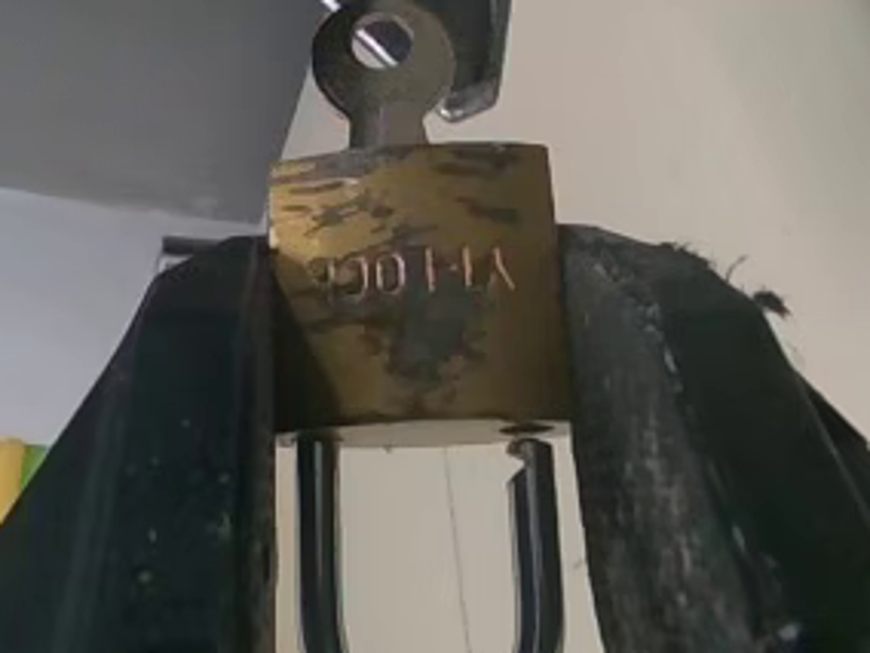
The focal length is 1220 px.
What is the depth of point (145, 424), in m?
0.071
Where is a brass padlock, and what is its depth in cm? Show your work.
Location: (415, 243)
Edges: (270, 228), (551, 214)
Size in the image = √((551 − 270)² + (228 − 214)²) = 281 px
Physical size ≈ 2.3 cm
Distance = focal length × physical size ÷ size in the image = 1220 × 2.3 ÷ 281 = 10.0 cm
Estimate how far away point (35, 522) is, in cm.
6.8
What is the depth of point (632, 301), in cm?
8.1
